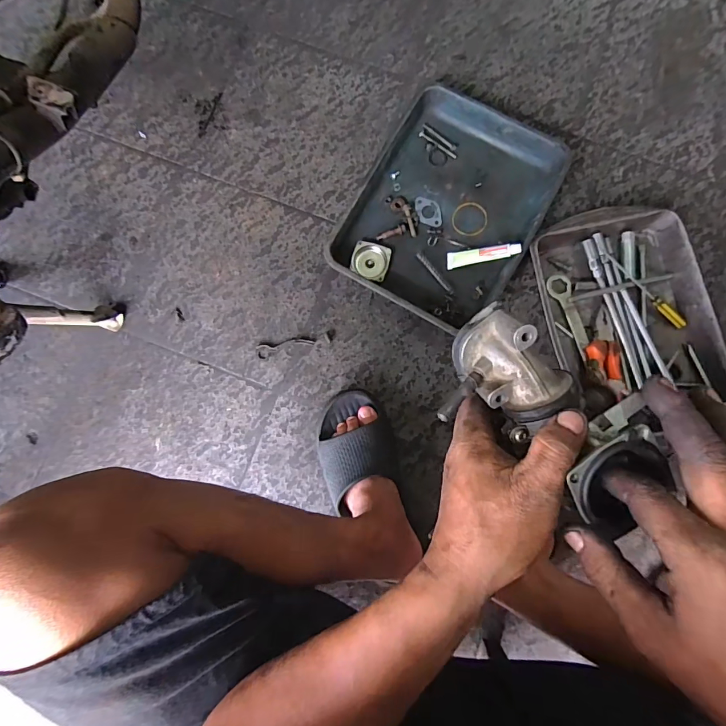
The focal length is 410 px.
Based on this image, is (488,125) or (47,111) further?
(488,125)

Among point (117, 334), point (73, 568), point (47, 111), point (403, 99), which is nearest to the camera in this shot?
point (73, 568)

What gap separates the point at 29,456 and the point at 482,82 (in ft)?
3.21

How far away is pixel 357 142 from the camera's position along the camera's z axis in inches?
27.61

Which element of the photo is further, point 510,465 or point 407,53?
point 407,53

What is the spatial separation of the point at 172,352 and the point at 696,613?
2.154 feet

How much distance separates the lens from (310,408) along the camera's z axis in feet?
2.10

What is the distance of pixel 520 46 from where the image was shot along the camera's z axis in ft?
2.42

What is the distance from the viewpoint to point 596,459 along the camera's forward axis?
0.788 feet

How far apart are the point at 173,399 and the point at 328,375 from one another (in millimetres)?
246

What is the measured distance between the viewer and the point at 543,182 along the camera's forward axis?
27.05 inches

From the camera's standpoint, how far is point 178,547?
0.30 metres

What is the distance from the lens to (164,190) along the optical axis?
2.247 ft

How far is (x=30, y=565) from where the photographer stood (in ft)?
0.76

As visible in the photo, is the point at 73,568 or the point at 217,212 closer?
the point at 73,568

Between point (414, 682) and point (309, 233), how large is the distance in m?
0.61

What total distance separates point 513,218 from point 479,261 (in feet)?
0.33

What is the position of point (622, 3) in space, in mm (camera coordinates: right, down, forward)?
(474, -657, 757)

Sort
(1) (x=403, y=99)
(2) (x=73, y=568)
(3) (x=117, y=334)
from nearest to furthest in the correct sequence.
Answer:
(2) (x=73, y=568)
(3) (x=117, y=334)
(1) (x=403, y=99)

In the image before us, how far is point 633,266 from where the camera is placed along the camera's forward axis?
66.4cm

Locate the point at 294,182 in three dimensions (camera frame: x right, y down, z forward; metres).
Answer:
(-0.117, -0.306, 0.693)

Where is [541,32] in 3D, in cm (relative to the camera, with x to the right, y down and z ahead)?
(32.1, -59.4, 74.2)

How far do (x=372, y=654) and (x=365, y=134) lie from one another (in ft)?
2.40
